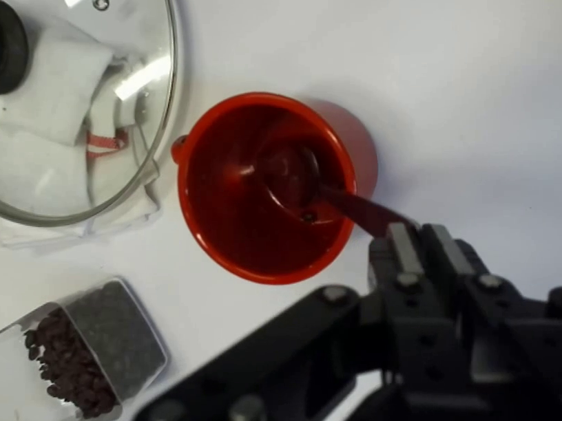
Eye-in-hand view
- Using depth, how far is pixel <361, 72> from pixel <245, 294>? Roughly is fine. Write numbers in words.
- Seventeen centimetres.
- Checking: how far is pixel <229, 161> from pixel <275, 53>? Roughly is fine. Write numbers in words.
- Seven centimetres.
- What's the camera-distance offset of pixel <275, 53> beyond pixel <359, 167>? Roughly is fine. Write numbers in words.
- Six centimetres.
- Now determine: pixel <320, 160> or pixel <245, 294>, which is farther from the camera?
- Pixel <245, 294>.
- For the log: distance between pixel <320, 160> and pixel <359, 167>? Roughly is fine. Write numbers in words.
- Three centimetres.
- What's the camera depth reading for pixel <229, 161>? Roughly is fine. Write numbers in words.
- Twenty-eight centimetres.
